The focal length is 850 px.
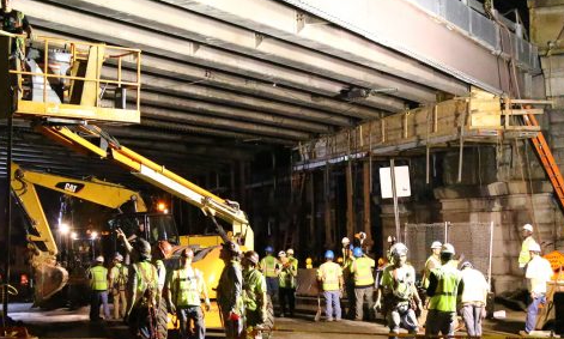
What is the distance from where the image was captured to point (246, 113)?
26984 mm

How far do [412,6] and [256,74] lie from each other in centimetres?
431

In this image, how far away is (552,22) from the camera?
82.0ft

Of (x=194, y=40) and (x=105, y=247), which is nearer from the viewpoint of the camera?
(x=194, y=40)

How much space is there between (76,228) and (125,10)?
1586cm

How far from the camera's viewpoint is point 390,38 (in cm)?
1861

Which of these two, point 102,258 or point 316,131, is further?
point 316,131

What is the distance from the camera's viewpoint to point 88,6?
1491 cm

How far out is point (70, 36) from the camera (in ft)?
58.1

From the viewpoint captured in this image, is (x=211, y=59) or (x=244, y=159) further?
(x=244, y=159)

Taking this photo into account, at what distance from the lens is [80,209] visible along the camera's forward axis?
30170 mm

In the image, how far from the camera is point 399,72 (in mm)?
21537

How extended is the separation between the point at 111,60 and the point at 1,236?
28104mm

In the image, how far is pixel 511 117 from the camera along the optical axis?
24.4 m

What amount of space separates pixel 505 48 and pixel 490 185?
4179 mm

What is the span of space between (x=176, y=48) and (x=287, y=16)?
275 cm

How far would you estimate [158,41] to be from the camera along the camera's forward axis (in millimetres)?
18162

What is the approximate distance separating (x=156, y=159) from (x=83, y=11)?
1942cm

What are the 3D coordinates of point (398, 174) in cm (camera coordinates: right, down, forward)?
(359, 15, 2608)

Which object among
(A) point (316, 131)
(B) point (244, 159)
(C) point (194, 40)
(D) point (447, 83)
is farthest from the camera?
(B) point (244, 159)

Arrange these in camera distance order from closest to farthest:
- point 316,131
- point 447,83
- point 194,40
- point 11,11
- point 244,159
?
point 11,11 → point 194,40 → point 447,83 → point 316,131 → point 244,159

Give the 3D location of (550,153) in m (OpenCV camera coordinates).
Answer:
(7.59, -0.44, 23.65)

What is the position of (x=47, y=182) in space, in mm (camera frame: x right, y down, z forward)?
(-6975, 388, 25676)
